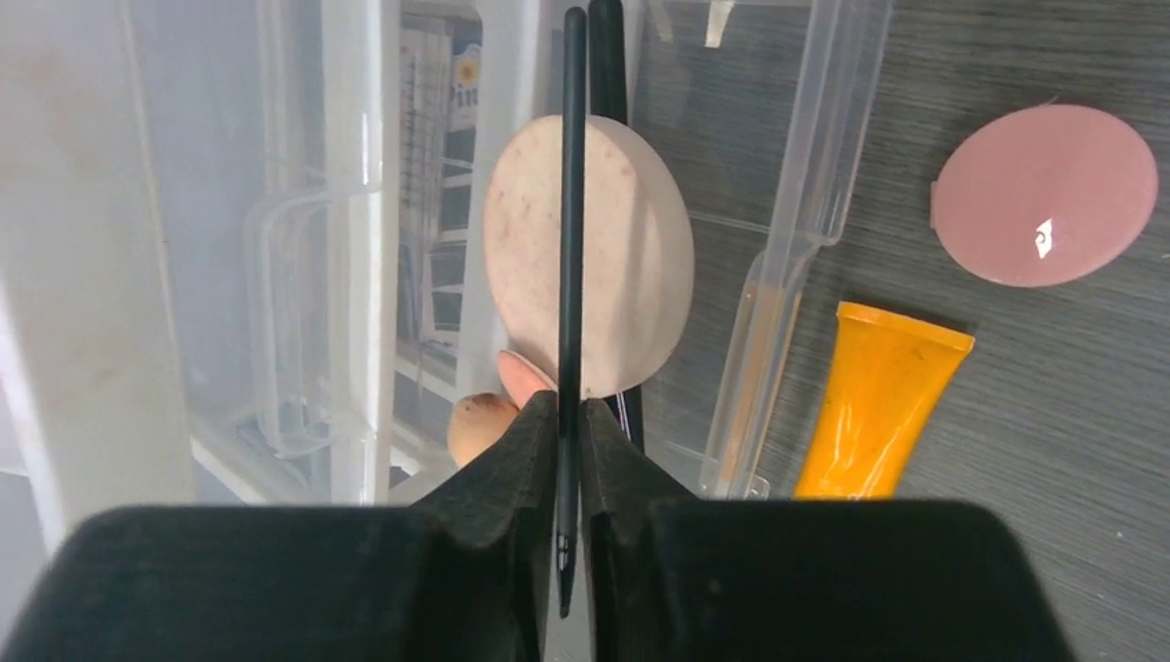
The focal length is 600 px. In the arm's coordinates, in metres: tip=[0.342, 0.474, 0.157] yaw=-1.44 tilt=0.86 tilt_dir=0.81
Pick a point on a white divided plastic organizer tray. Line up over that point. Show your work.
White divided plastic organizer tray: pixel (156, 282)
Spot straight below the gripper: (631, 378)
Gap right in the image: about -0.068 m
Gap up in the image: about 0.033 m
Image right, in the arm's axes = (cos(yaw), sin(yaw)) = (cos(-1.44), sin(-1.44)) = (0.130, -0.991)
Image up, in the arm's axes = (-sin(yaw), cos(yaw)) = (0.991, 0.130)
Move = gap right * image right + gap up * image up = -0.068 * (0.130, -0.991) + 0.033 * (0.991, 0.130) = (0.024, 0.072) m
Target = tip + move = (0.342, 0.474) + (0.024, 0.072) = (0.366, 0.546) m
Length of the move = sqrt(0.024^2 + 0.072^2) = 0.076 m
Already lined up (within 0.02 m)? 0.076 >= 0.02, so no
